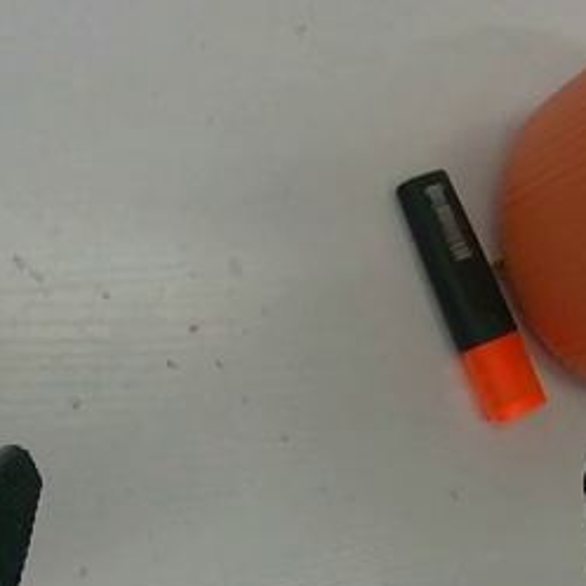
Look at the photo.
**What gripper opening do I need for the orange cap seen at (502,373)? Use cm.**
2.5

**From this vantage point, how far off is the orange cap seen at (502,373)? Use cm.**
36.7

